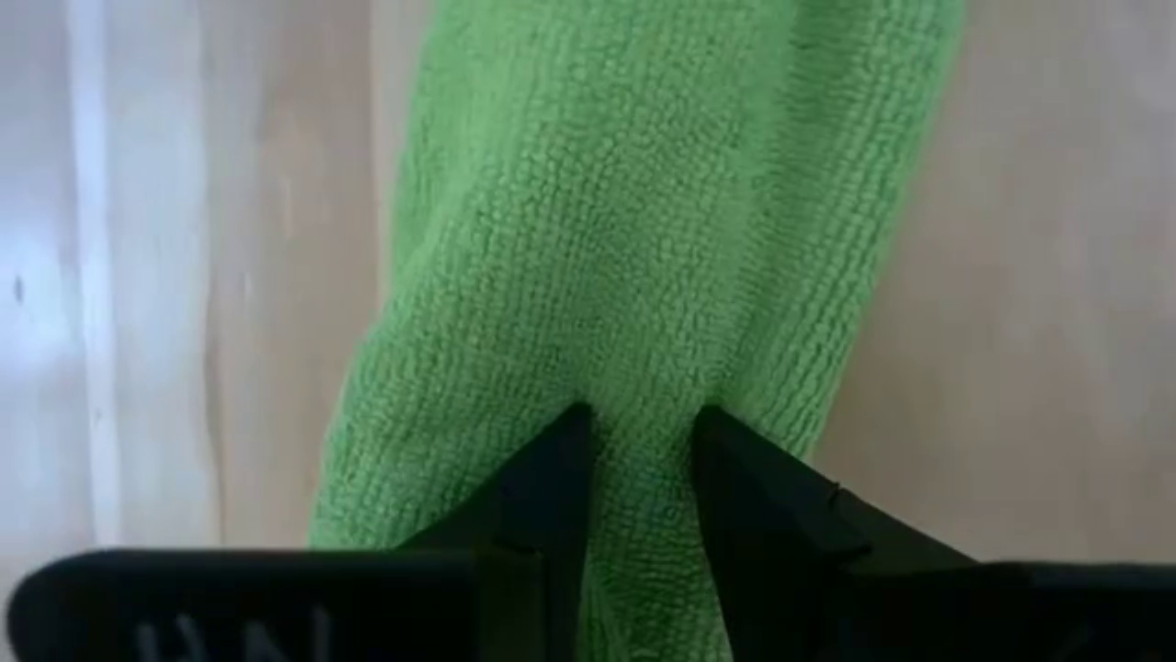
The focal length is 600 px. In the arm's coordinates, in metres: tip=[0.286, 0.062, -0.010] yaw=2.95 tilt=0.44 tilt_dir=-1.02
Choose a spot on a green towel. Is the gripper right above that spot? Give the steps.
Green towel: at (658, 157)
Where the gripper would land: (648, 441)
Gap right in the image ≈ 0.002 m
Gap up in the image ≈ 0.050 m
Image right, in the arm's axes = (cos(yaw), sin(yaw)) = (cos(2.95), sin(2.95)) = (-0.982, 0.190)
Image up, in the arm's axes = (-sin(yaw), cos(yaw)) = (-0.190, -0.982)
Move = gap right * image right + gap up * image up = 0.002 * (-0.982, 0.190) + 0.050 * (-0.190, -0.982) = (-0.011, -0.049) m
New position = tip + move = (0.286, 0.062) + (-0.011, -0.049) = (0.275, 0.013) m
Length of the move = sqrt((-0.011)^2 + (-0.049)^2) = 0.050 m
Lined up (within 0.02 m)? 0.050 >= 0.02, so no
